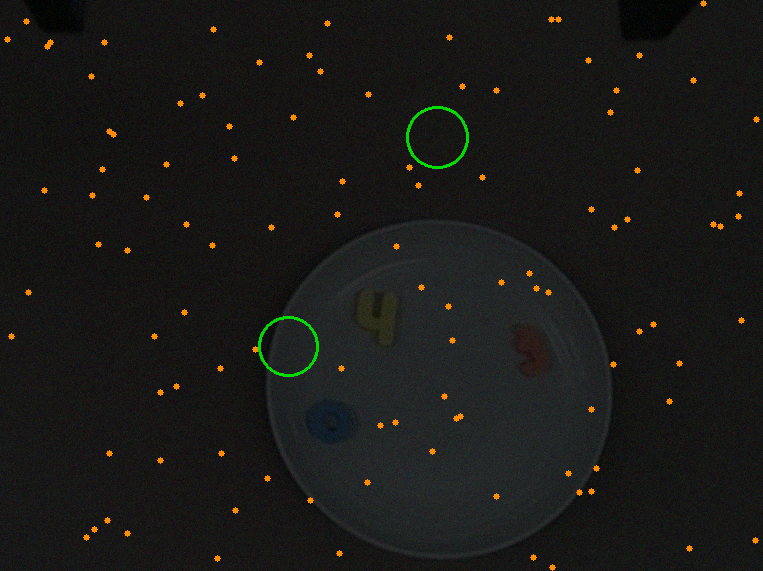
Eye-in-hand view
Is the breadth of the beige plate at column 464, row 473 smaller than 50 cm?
yes

